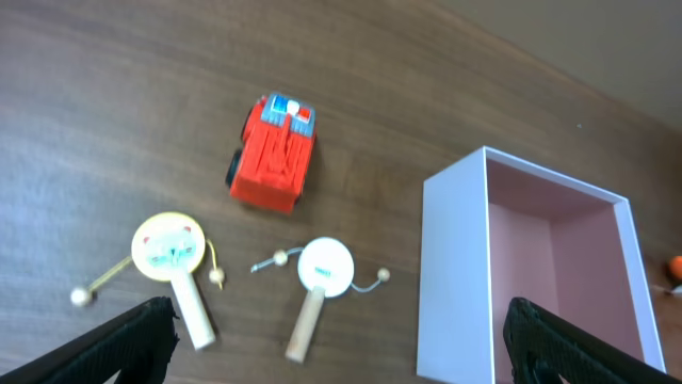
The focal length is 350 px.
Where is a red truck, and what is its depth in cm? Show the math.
Position in the image: (275, 153)
Endpoints: (255, 206), (295, 99)
Apparent span = sqrt((295 - 255)^2 + (206 - 99)^2) = 114 px
Physical span ≈ 8.8 cm
Depth = focal length * physical span / apparent span = 350 * 8.8 / 114 = 27.0 cm
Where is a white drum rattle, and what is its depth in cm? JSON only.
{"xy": [323, 266], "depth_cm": 29.6}
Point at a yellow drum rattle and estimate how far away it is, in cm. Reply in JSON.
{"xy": [169, 251], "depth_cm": 25.6}
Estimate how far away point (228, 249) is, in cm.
28.2
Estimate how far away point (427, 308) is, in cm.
31.5
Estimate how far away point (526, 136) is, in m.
0.47
